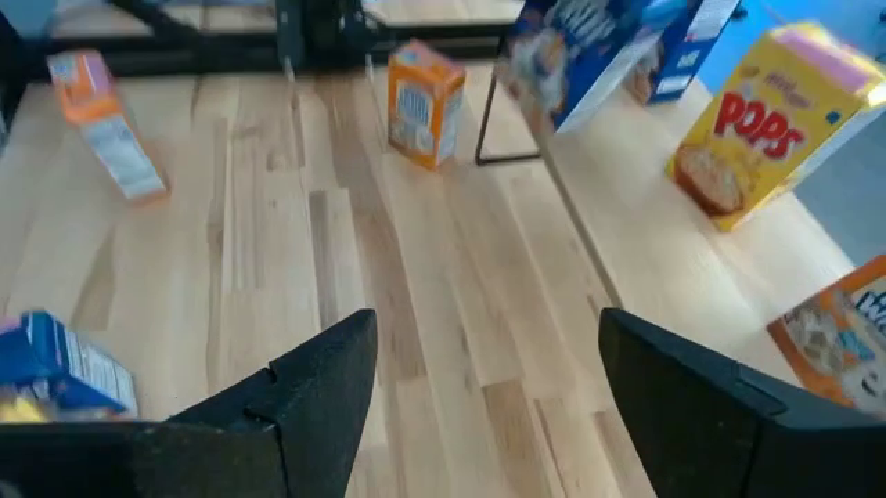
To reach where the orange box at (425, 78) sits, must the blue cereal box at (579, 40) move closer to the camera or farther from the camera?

farther

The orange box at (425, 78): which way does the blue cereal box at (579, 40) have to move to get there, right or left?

left

